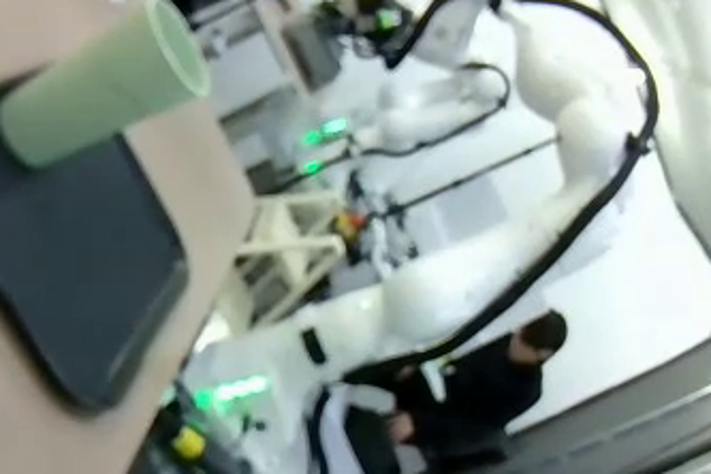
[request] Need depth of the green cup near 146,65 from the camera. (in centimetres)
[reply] 55.0 centimetres
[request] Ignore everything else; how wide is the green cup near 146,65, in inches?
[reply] 2.8 inches
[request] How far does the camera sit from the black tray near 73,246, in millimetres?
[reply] 649 millimetres
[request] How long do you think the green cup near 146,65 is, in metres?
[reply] 0.180 metres
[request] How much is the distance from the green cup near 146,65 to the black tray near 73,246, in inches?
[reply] 7.0 inches
